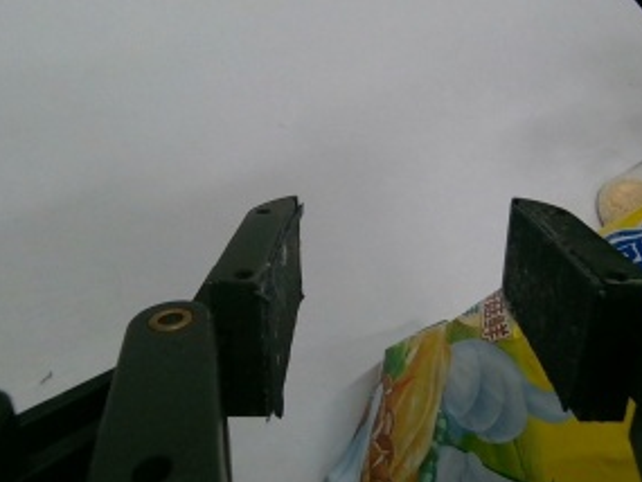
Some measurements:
**Estimate how far the pouch at pixel (577, 458) lies from pixel (397, 84) in the physical scene.
(A) 234 millimeters
(B) 120 millimeters**
A

**Estimate how far pixel (181, 329) lies from pixel (525, 460) in the physical scene.
(A) 96 millimeters
(B) 143 millimeters**
A

**Estimate how far pixel (30, 7) lies from pixel (172, 366) in the physical scene.
(A) 116 millimeters
(B) 221 millimeters
(C) 61 millimeters
(D) 32 millimeters**
B

**Estimate how far pixel (228, 113) lies from pixel (537, 120) in the physical scene.
(A) 76 millimeters
(B) 225 millimeters
(C) 131 millimeters**
B

**closer one? the pouch at pixel (577, 458) / pixel (397, 84)
(A) pixel (397, 84)
(B) the pouch at pixel (577, 458)**
B

